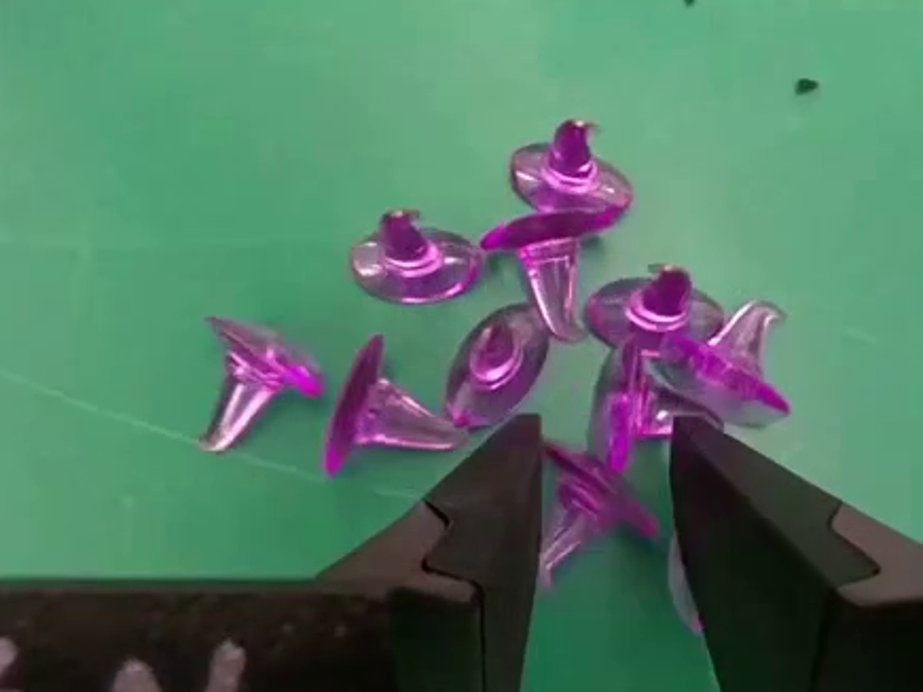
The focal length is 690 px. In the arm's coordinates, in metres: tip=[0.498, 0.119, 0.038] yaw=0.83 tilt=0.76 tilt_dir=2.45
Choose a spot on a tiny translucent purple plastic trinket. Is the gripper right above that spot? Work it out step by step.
Tiny translucent purple plastic trinket: at (272, 367)
Spot straight below the gripper: (605, 459)
Gap right in the picture ≈ -0.058 m
Gap up in the picture ≈ 0.015 m
Picture right, in the arm's axes = (cos(yaw), sin(yaw)) = (cos(0.83), sin(0.83)) = (0.675, 0.738)
Picture up, in the arm's axes = (-sin(yaw), cos(yaw)) = (-0.738, 0.675)
Move = gap right × picture right + gap up × picture up = -0.058 × (0.675, 0.738) + 0.015 × (-0.738, 0.675) = (-0.050, -0.033) m
New position = tip + move = (0.498, 0.119) + (-0.050, -0.033) = (0.448, 0.086) m
Length of the move = √((-0.050)² + (-0.033)²) = 0.060 m
Lined up (within 0.02 m)? 0.060 ≥ 0.02, so no
